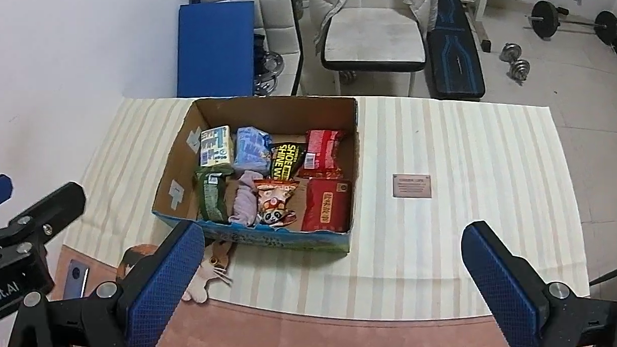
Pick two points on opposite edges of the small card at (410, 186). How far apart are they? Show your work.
Actual size ≈ 7.2 cm
Endpoints: (392, 186), (431, 186)
Apparent size = 431 - 392 = 39 px
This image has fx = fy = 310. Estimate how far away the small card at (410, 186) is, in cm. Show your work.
Depth = focal length * actual size / apparent size = 310 * 7.2 / 39 = 57.2 cm
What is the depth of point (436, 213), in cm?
51.6
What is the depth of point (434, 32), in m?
1.609
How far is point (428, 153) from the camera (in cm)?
58.4
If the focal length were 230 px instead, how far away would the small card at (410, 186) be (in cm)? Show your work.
Depth = focal length * actual size / apparent size = 230 * 7.2 / 39 = 42.5 cm
